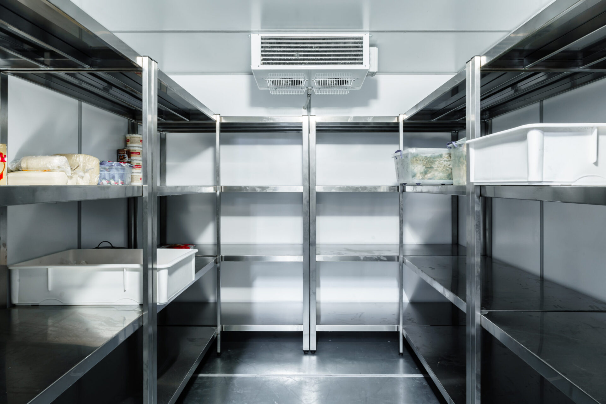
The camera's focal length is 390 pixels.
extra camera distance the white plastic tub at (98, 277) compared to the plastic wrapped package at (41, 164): 0.22 m.
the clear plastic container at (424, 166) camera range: 1.99 m.
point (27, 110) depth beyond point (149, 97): 0.22 m.
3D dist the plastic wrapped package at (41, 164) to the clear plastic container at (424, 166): 1.62 m.
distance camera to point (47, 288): 1.49 m.
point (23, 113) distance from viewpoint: 1.64 m.
